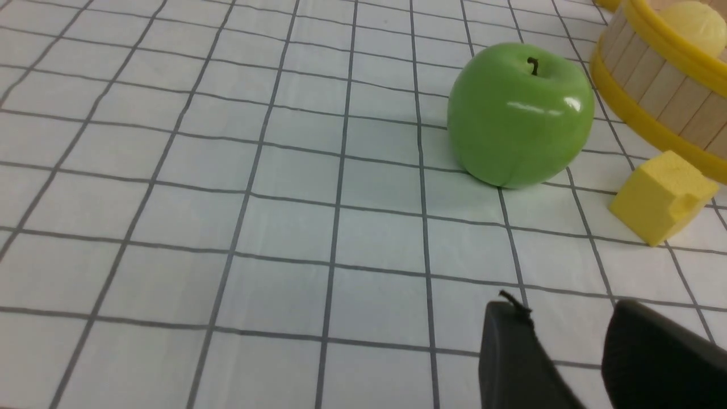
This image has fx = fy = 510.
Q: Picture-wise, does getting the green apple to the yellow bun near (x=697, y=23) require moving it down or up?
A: Up.
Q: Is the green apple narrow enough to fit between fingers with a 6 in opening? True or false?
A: True.
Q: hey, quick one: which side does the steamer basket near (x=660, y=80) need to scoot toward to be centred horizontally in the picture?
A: Left.
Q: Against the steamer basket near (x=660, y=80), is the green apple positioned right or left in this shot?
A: Left.
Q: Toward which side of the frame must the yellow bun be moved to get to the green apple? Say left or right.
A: Left.
